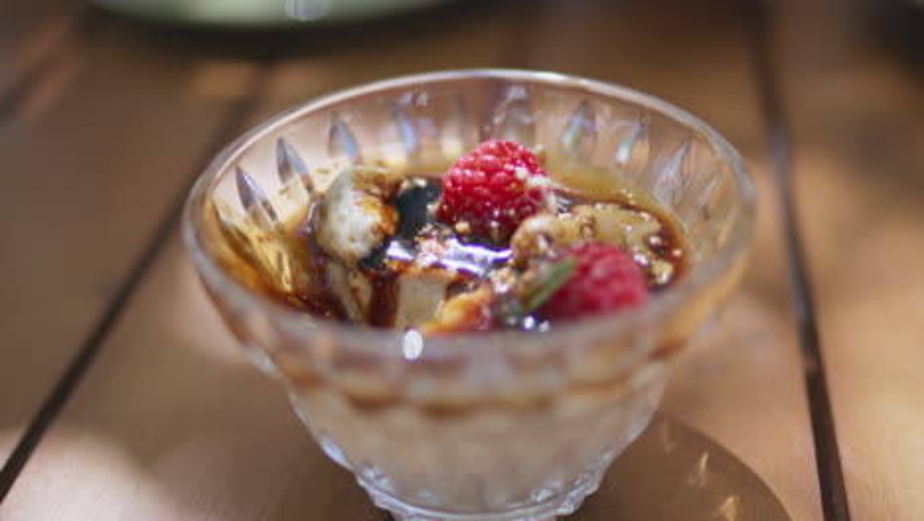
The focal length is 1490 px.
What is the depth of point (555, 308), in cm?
26.1
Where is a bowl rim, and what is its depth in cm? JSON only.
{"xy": [474, 338], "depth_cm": 24.6}
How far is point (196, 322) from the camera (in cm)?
34.9
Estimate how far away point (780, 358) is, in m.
0.33
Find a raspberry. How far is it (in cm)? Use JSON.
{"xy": [494, 190], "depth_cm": 29.3}
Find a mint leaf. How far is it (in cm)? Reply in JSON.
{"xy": [547, 285], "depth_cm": 25.8}
